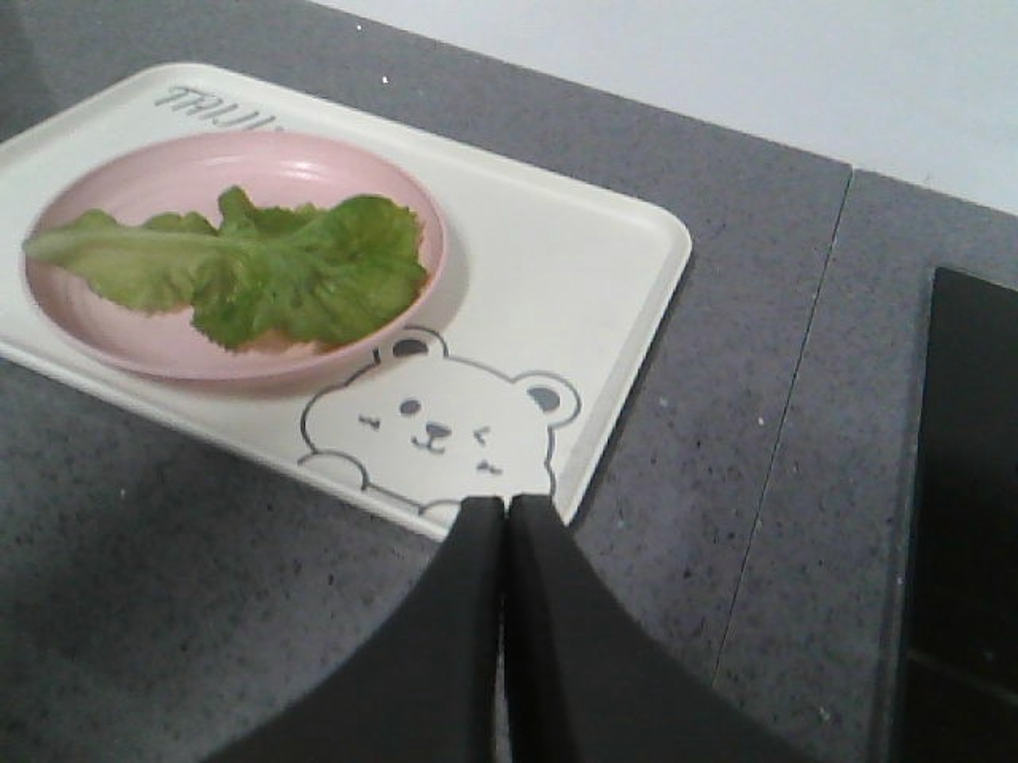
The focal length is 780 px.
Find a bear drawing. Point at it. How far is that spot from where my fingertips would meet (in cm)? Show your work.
Where the fingertips would meet: pixel (509, 547), depth ≈ 12.0 cm
Bear drawing: pixel (425, 428), depth ≈ 34.8 cm
Ahead = object depth - fingertip depth = 34.8 - 12.0 = 22.8 cm
Right of the fingertips ≈ -3.7 cm
Down from the fingertips ≈ 0.4 cm
Distance = √(ahead² + right² + down²) = √(22.8² + (-3.7)² + 0.4²) = 23.1 cm
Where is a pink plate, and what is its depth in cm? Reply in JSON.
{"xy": [283, 167], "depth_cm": 45.8}
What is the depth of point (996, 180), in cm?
54.5
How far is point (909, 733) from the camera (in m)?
0.274
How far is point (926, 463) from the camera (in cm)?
36.7
